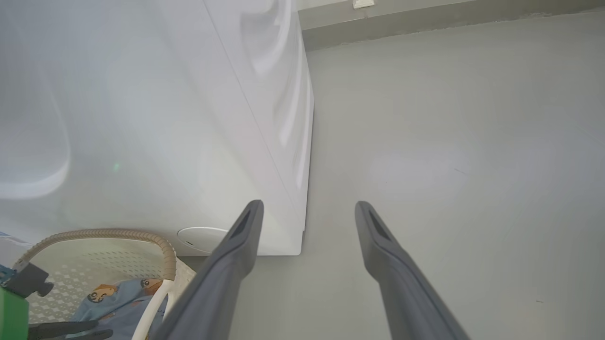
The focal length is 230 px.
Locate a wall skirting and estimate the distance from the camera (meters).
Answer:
[449,23], 0.673 meters

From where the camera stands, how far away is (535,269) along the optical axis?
10.86 inches

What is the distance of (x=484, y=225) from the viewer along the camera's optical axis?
32.3 cm

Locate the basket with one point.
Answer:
[94,233]

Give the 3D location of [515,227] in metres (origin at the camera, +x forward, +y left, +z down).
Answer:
(0.312, -0.300, 0.081)

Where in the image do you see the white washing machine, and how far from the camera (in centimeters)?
(166, 118), 14.1 centimeters

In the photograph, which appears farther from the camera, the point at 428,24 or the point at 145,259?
the point at 428,24

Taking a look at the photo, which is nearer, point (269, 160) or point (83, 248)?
point (269, 160)

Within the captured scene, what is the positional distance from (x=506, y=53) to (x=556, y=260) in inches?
20.50

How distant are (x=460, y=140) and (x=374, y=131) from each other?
0.517ft

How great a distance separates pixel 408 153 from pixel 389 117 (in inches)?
4.30

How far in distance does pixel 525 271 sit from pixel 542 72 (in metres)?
0.47

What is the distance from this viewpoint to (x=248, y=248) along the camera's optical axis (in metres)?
0.08

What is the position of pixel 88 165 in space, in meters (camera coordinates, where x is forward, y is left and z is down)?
(0.187, 0.177, -0.004)

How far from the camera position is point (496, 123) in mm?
429

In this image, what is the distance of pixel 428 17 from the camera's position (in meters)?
0.67

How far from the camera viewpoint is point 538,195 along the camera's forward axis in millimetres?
331

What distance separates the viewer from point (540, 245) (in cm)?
29.1

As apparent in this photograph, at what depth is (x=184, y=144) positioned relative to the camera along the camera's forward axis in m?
0.16

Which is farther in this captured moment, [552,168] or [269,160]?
[552,168]
